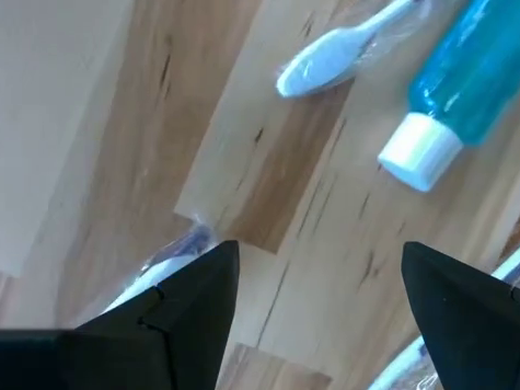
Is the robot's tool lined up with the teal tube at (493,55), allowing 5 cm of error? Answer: no
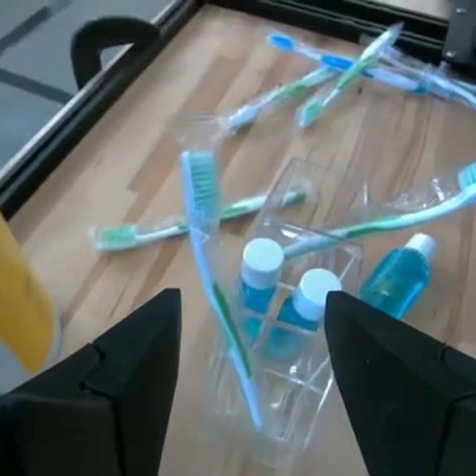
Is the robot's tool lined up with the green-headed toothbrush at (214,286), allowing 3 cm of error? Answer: no
